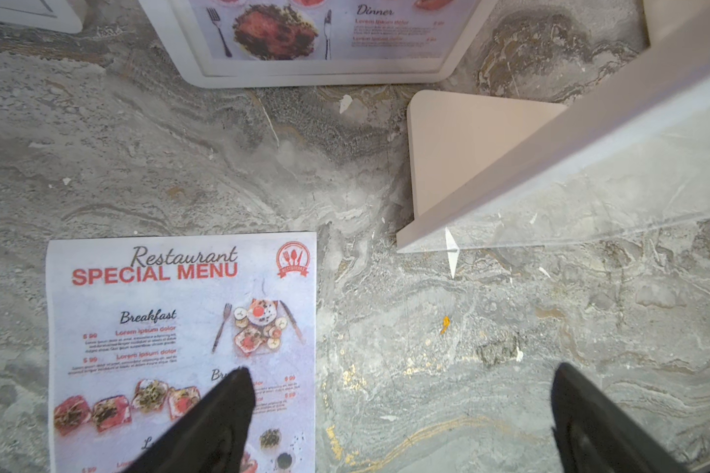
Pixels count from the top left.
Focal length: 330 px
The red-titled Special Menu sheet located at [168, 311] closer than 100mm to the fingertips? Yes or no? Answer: No
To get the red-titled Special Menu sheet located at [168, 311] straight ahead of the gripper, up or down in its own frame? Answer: Down
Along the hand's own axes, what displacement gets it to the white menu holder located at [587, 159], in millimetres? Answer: 46mm right / 58mm up / 14mm forward
